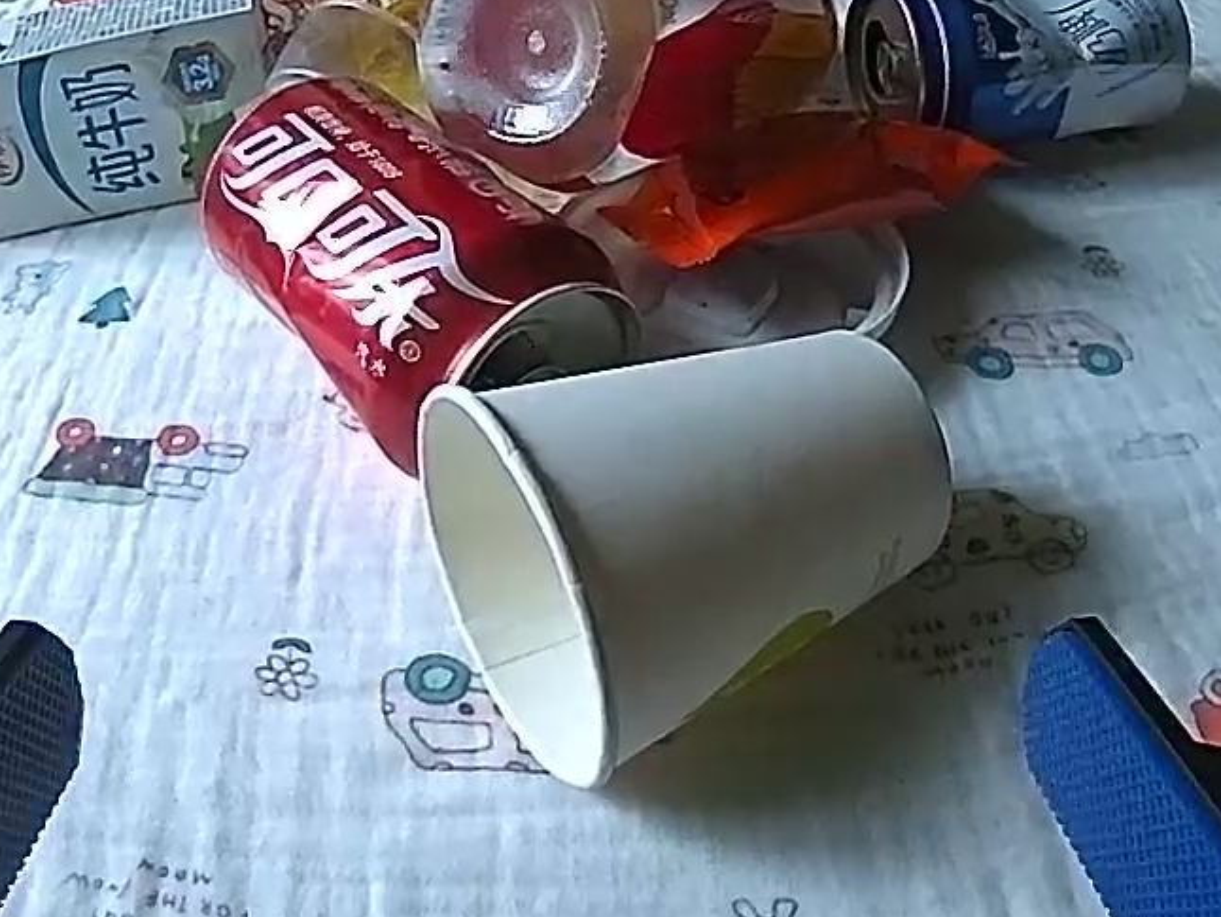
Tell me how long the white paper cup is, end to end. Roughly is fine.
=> 10 centimeters
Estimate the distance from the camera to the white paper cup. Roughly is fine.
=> 18 centimeters
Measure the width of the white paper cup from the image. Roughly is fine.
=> 6 centimeters
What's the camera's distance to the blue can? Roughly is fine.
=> 33 centimeters
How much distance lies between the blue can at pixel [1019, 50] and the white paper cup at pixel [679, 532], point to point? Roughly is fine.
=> 22 centimeters
